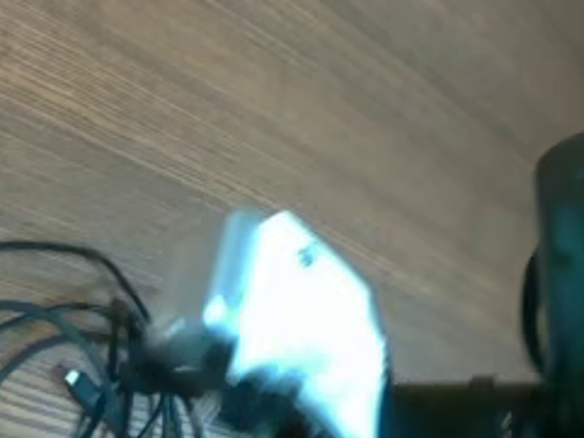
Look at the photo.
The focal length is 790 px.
**Question:** Between the surface at x=551, y=13 and the surface at x=425, y=219, what's the distance, in mm?
**Answer:** 255 millimeters

**Question:** Need depth of the surface at x=551, y=13 from the camera. Report lengths in mm.
**Answer:** 719 millimeters

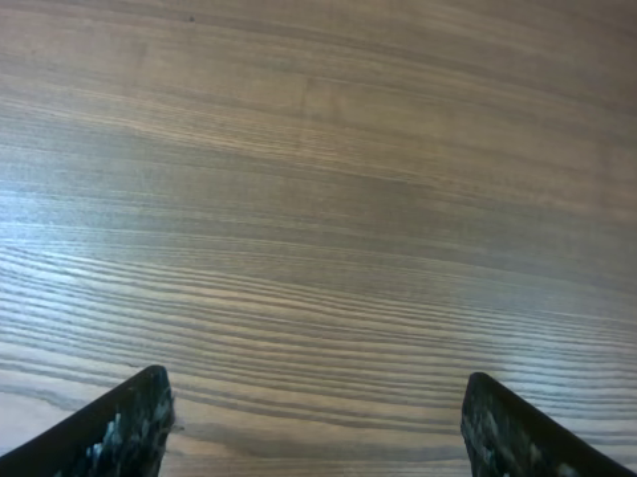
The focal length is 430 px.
**Question:** Between the surface at x=56, y=390 and the surface at x=473, y=243, what's the distance, in mm?
**Answer:** 402 millimeters

**Question:** Need depth of the surface at x=36, y=138 from the camera. Report lengths in mm.
**Answer:** 383 millimeters

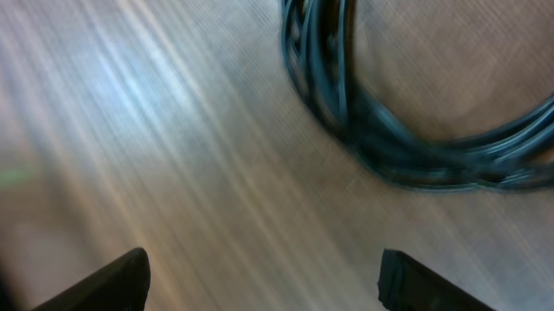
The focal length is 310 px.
**Question:** Between the surface at x=436, y=247 and the surface at x=46, y=77, what's the distance, in mm?
**Answer:** 234 millimeters

**Question:** Need depth of the surface at x=469, y=248 from the camera. Report lengths in mm.
**Answer:** 127 millimeters

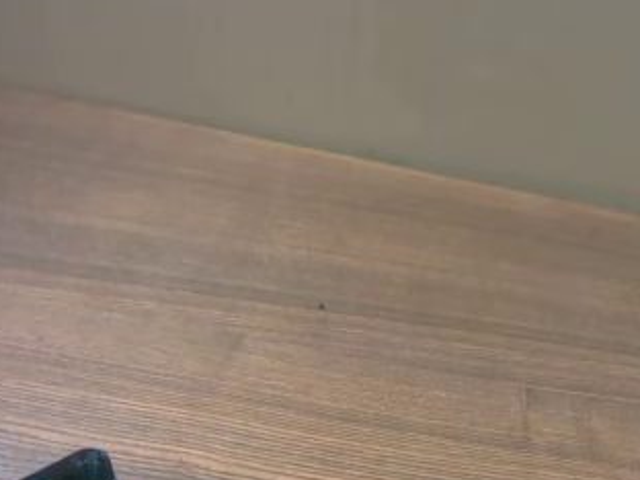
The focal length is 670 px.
**Question:** Between the surface at x=608, y=35 and the surface at x=450, y=101, what's the distance, in mm?
**Answer:** 148 millimeters

**Question:** Need depth of the surface at x=638, y=163 from the camera. Report lengths in mm.
**Answer:** 587 millimeters

